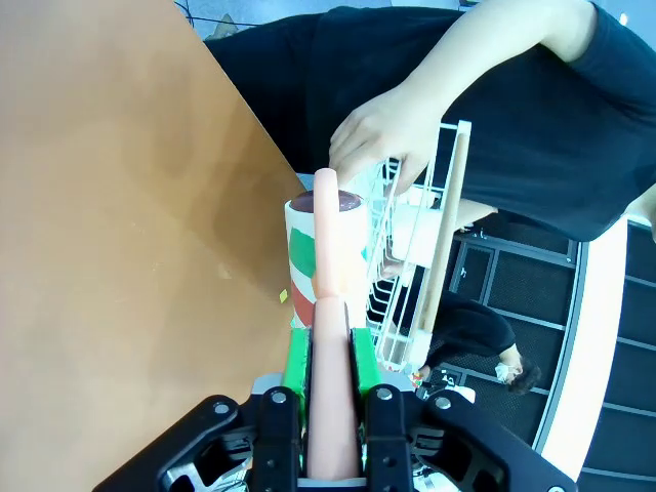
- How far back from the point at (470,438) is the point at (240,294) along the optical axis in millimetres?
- roughly 481mm
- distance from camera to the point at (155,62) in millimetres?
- roughly 331mm
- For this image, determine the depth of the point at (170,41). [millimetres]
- roughly 338mm
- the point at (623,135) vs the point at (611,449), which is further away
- the point at (611,449)
